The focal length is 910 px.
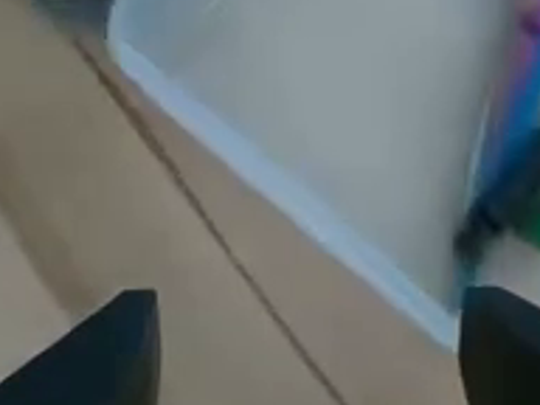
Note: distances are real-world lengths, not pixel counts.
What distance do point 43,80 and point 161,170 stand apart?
45 millimetres

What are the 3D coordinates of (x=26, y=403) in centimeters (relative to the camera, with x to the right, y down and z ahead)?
(-2.0, 1.6, 7.4)

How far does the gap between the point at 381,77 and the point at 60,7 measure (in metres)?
0.097

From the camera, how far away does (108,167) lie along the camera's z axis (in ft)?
0.835

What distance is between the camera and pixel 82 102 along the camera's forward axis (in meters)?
0.261

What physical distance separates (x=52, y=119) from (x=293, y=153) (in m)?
0.070

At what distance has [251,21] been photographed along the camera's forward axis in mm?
264

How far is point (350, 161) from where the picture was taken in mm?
251

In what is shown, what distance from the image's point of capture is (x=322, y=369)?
0.775ft

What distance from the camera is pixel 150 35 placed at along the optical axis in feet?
0.819

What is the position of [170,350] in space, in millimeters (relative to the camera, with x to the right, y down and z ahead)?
(-26, 38, 238)

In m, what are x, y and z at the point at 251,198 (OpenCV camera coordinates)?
(-0.005, -0.001, 0.251)

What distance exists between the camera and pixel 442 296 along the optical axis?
0.240 m

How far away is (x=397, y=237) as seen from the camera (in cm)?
24.5

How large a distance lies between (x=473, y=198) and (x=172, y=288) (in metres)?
0.083

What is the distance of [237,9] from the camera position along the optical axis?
0.266m

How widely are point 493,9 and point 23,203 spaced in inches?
5.67
